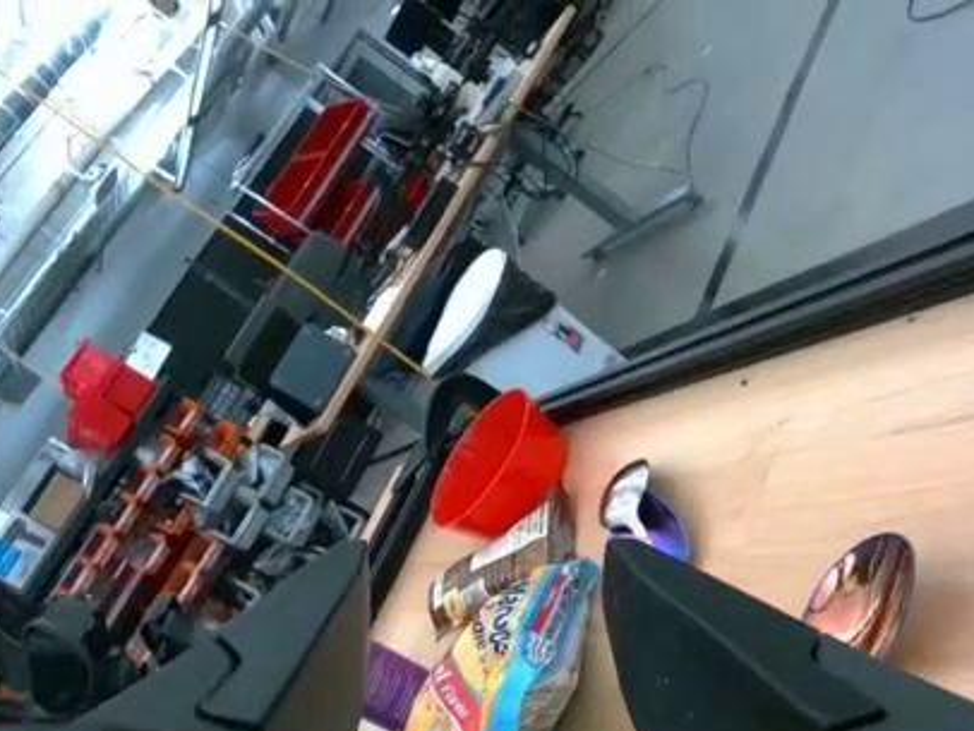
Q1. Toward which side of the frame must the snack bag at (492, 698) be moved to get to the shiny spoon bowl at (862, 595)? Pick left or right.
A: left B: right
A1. B

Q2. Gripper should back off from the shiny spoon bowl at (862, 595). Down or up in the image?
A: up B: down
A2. A

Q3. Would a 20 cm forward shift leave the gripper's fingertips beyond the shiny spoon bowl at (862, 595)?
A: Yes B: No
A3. A

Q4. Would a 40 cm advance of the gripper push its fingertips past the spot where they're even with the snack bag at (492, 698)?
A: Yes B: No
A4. A

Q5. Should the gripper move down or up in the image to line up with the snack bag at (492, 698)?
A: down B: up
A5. A

